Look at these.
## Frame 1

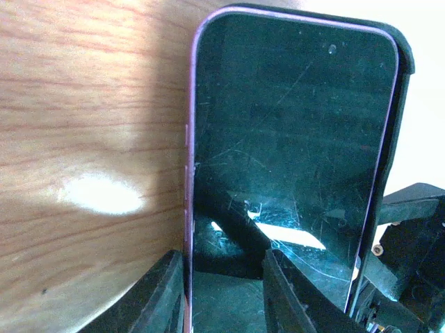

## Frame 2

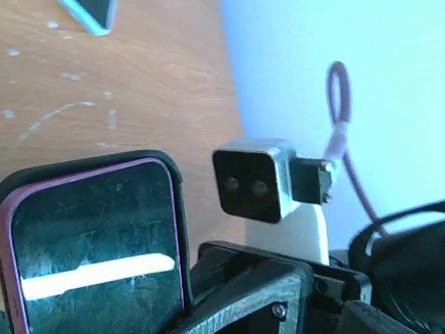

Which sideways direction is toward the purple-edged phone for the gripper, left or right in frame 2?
left
